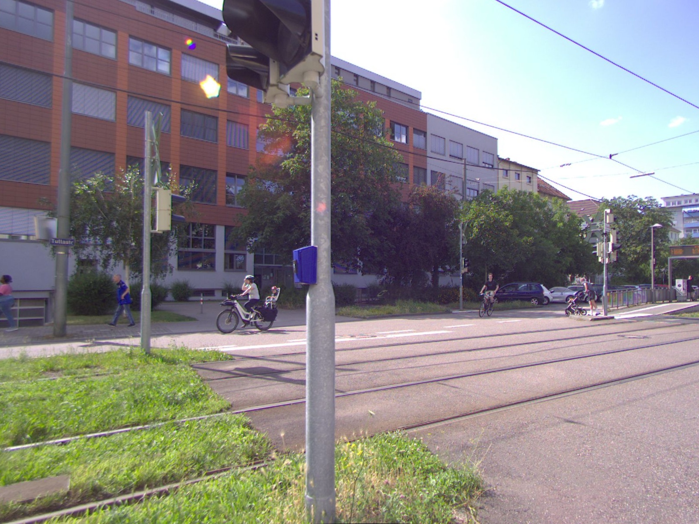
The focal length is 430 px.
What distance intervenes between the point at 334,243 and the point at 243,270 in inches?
492

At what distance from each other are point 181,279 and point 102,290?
1238cm

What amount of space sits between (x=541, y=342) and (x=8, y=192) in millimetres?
31500

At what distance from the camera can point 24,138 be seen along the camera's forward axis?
28.2m

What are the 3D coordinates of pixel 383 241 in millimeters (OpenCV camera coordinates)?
(2152, -1245, 27107)

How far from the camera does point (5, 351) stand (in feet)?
30.0

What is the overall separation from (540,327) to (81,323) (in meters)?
14.6

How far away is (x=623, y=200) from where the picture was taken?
55.6 meters

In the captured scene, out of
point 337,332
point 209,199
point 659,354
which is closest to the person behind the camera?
point 659,354

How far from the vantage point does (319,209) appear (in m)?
2.38

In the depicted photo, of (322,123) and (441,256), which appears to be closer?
(322,123)

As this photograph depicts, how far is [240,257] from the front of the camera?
37.0m

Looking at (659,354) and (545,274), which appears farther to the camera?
(545,274)

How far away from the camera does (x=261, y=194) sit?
24348 mm

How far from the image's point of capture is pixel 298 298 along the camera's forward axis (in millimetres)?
2306

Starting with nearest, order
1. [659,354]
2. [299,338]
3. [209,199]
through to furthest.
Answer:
[659,354]
[299,338]
[209,199]

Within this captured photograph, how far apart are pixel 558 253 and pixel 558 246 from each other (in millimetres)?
2493

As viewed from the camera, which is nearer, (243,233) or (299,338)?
(299,338)

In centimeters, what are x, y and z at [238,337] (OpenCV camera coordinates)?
(-281, 184, 1110)

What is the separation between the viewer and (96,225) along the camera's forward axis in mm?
16242

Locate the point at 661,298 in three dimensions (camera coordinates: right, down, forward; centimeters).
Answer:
(1869, 212, 2487)

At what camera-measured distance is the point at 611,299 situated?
21.9 m

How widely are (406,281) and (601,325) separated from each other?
18482 mm
